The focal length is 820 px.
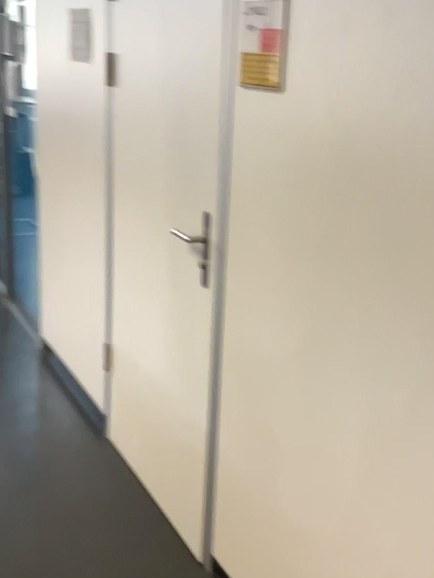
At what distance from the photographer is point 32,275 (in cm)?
413

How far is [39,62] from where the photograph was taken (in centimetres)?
365

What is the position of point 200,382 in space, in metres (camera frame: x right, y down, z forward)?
(-0.05, 0.28, 2.52)

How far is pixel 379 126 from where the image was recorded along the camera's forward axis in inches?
63.7

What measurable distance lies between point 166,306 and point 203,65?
2.59 ft

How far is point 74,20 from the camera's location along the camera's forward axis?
3.67 meters

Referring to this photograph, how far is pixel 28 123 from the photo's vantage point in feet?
12.4

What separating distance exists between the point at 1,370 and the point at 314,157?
8.57 ft

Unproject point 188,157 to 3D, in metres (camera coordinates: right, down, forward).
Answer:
(-0.09, -0.40, 2.48)

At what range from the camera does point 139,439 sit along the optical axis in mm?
3069

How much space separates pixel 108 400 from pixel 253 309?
1429 mm

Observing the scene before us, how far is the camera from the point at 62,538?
2714 mm

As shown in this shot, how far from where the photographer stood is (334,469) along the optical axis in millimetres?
1883

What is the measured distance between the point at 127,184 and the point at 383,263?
1571 millimetres

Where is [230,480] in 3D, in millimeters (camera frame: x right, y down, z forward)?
(41, 562, 2408)

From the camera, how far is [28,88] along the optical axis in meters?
3.72
